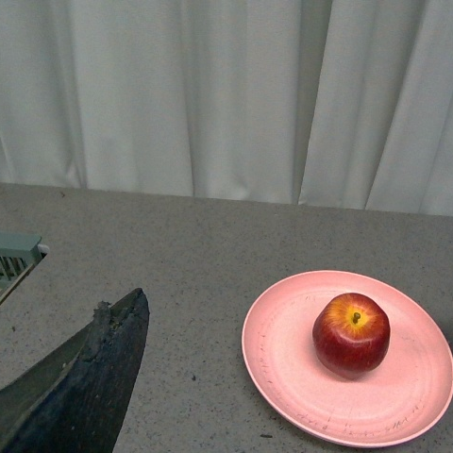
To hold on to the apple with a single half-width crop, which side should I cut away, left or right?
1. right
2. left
2. left
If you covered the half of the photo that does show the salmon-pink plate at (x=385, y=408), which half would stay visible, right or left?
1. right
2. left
2. left
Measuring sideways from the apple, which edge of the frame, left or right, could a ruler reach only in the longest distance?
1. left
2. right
1. left
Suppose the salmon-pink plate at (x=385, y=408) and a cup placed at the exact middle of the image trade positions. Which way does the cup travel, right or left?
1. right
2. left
1. right
